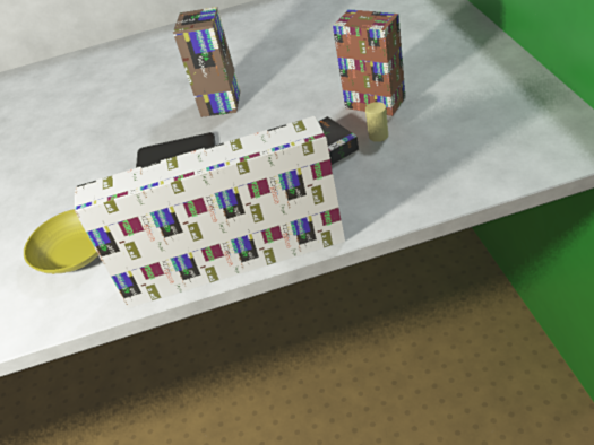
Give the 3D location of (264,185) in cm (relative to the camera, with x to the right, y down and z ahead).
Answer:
(-4.3, -4.8, 86.9)

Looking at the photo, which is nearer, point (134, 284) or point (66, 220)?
point (134, 284)

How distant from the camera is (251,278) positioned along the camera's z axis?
3.121 ft

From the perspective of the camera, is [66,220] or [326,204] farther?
[66,220]

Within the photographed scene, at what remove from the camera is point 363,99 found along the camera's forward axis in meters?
1.181

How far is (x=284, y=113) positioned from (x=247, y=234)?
396 millimetres

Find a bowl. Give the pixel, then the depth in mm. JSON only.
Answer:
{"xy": [59, 245], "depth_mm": 1073}

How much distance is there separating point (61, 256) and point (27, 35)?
743mm

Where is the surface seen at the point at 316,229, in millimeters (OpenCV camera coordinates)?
(27, 10, 941)

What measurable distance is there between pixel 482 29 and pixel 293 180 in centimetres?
68.2

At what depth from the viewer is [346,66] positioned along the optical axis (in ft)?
3.767

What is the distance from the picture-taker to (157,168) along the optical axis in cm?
85.6

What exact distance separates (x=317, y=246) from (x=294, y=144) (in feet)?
0.603

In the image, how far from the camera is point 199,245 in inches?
35.74

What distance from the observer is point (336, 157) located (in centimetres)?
110.1

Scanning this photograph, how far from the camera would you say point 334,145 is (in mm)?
1094

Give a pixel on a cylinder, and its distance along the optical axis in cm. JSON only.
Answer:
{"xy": [377, 122], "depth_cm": 110.0}

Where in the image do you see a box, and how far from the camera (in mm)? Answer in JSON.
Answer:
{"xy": [370, 59], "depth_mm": 1113}

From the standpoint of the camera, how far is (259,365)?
1.673 meters
